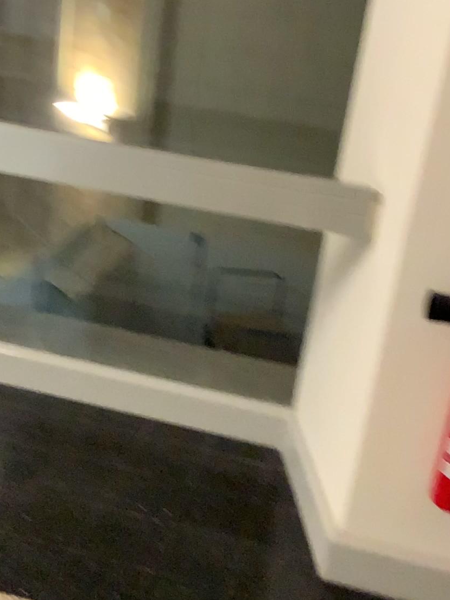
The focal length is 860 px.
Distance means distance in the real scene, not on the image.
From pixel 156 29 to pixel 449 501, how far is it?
149 centimetres

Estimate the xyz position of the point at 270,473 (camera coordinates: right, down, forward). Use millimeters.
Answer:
(137, 521, 2608)

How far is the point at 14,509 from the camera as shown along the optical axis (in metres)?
2.26

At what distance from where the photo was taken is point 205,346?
3.01m

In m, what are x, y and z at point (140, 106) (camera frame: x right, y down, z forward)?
(-0.25, -0.57, 2.54)

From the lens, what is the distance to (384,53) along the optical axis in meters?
2.07

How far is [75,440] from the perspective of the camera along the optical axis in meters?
2.62

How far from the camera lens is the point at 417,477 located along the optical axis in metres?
2.10

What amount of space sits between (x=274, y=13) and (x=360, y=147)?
0.53m

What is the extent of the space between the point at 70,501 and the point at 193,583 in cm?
44

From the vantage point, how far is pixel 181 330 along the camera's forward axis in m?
2.99

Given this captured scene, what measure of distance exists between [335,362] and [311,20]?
3.04ft

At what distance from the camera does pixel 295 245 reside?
2.66 meters

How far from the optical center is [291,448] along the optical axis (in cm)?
258

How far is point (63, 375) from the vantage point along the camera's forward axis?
9.32 ft

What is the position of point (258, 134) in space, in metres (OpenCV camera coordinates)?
(0.10, -0.47, 2.49)

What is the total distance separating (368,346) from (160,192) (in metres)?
0.64
